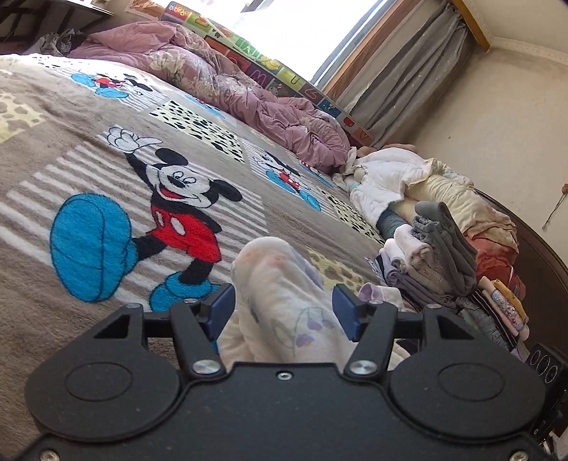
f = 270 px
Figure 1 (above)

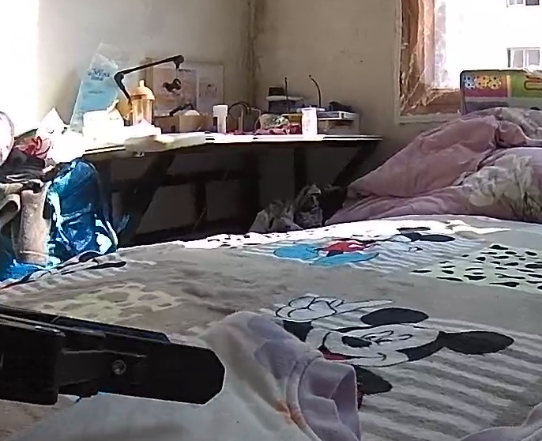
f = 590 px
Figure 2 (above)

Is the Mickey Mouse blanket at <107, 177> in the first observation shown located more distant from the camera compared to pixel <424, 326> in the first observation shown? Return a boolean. True
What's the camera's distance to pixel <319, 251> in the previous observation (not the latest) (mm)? Estimated at 476 millimeters.
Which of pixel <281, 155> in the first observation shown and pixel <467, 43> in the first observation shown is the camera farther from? My answer is pixel <467, 43> in the first observation shown.
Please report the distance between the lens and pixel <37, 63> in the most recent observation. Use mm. It's about 1836 millimeters away.
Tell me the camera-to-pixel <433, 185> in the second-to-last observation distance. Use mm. Its depth is about 939 millimeters.
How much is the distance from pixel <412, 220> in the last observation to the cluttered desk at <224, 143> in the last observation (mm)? The distance is about 604 millimeters.
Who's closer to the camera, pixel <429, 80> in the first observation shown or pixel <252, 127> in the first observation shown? The closer one is pixel <252, 127> in the first observation shown.
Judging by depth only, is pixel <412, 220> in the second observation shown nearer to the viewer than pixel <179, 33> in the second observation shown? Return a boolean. True
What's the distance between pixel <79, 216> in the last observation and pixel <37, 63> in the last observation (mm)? They're about 704 millimeters apart.
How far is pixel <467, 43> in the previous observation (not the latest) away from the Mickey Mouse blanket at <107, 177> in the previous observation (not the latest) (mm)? Around 2729 millimeters, point to point.
